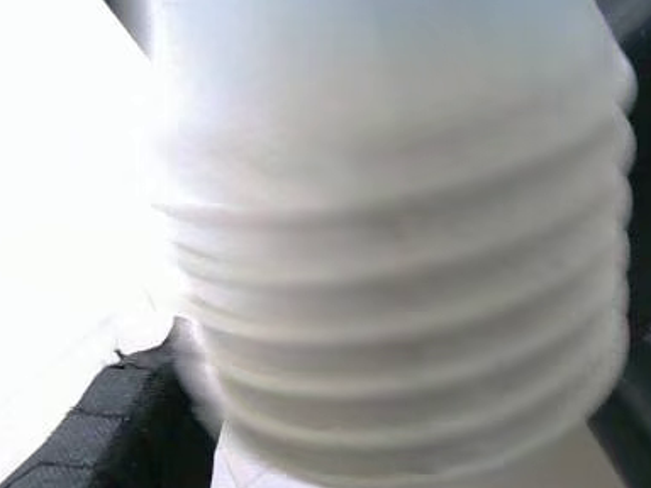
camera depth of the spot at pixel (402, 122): 6.4 centimeters
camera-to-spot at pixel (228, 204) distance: 6.9 centimeters
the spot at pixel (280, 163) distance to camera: 6.6 centimeters
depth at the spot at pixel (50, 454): 7.2 centimeters
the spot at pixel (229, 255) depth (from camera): 7.2 centimeters
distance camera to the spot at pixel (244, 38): 6.5 centimeters
